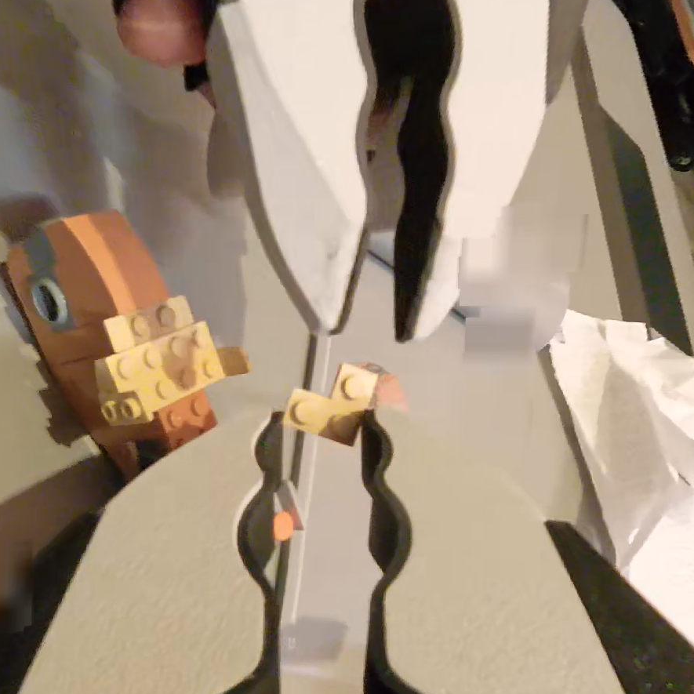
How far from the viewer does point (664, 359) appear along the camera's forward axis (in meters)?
0.465

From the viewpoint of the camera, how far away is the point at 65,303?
0.161 meters

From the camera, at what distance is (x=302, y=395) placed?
129mm

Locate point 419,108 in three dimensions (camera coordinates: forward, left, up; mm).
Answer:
(138, -14, 45)

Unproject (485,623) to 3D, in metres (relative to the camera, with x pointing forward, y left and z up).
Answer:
(0.074, -0.017, -0.035)

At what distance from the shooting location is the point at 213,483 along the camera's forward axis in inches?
3.87

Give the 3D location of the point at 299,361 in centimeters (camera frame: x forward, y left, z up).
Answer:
(24.6, 1.9, -0.8)

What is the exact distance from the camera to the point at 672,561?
330 mm

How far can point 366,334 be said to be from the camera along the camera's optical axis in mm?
275

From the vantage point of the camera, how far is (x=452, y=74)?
132mm

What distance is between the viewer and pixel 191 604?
2.93 inches

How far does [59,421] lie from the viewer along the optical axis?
173 millimetres
